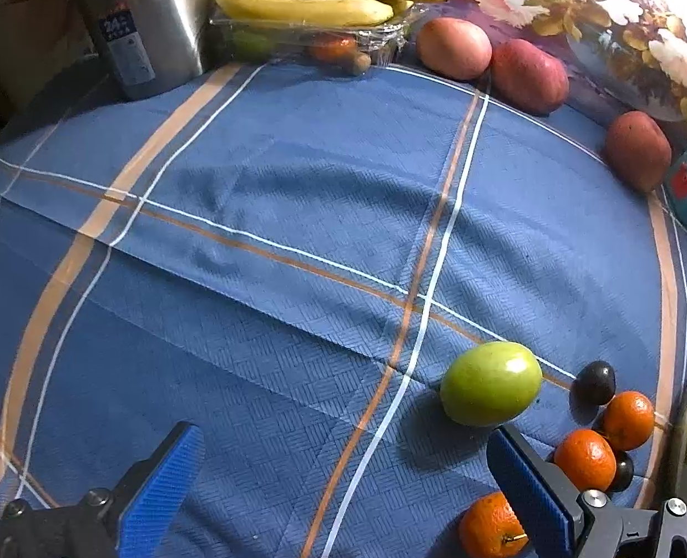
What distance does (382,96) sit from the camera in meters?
0.257

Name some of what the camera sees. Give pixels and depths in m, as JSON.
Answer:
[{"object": "green apple", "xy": [491, 384], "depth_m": 0.134}]

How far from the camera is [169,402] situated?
154mm

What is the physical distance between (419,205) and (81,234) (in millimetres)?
239

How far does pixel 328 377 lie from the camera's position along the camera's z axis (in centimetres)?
16.3

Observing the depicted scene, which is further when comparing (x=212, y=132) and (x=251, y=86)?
(x=251, y=86)

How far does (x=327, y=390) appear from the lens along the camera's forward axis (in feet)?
0.526

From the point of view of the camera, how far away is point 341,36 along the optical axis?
0.240 meters

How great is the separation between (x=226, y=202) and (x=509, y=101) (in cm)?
27.2

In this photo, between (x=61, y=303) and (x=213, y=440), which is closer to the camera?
(x=213, y=440)

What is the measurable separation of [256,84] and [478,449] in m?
0.322

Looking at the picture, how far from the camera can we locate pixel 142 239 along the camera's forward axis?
194mm

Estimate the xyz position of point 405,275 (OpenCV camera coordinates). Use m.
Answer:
(0.035, -0.002, 0.188)

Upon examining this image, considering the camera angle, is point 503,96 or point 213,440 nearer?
point 213,440

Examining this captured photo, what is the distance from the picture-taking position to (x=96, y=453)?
13.7cm

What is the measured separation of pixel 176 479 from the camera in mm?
78

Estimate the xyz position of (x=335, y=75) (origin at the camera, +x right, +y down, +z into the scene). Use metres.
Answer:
(-0.007, -0.185, 0.269)

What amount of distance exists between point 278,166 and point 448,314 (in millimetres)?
141
